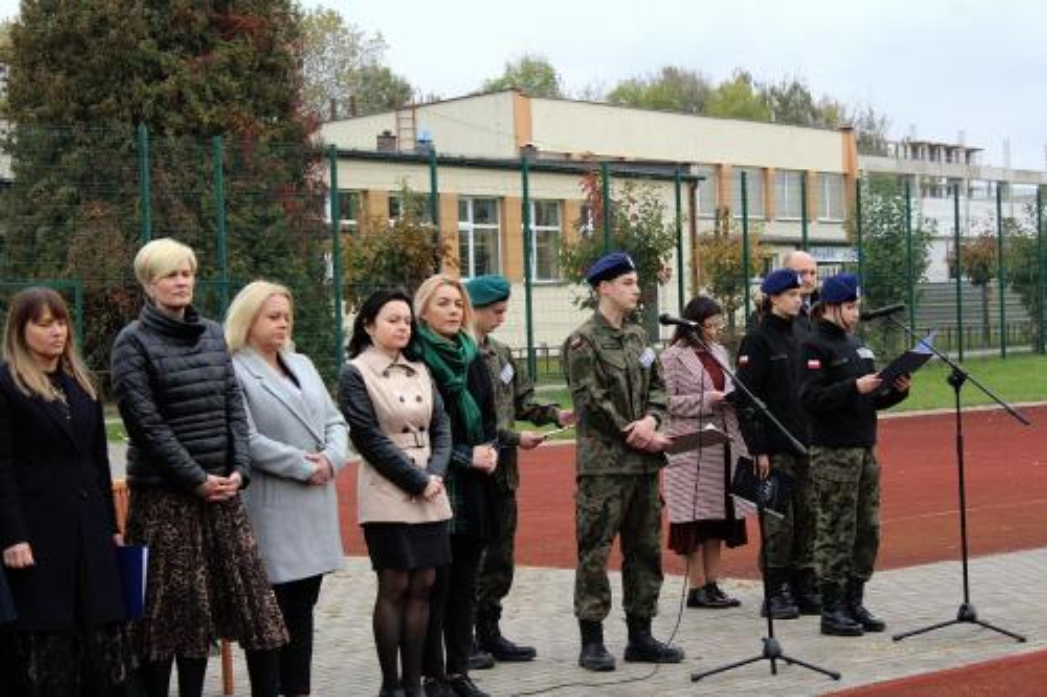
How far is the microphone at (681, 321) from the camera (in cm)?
860.9
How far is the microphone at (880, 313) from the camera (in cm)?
903.9
